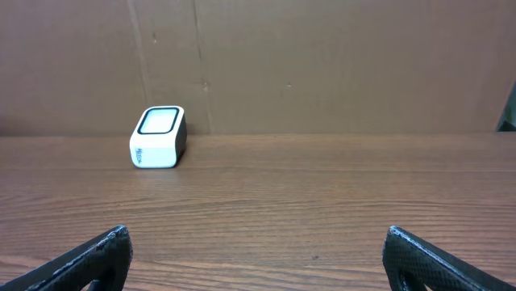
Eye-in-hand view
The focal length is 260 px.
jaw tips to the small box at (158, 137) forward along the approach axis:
0.385 meters
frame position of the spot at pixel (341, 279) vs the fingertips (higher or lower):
Lower
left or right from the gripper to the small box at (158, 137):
Left
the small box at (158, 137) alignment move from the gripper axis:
Left: 0.188 meters and down: 0.124 meters
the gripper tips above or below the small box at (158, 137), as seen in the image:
Below
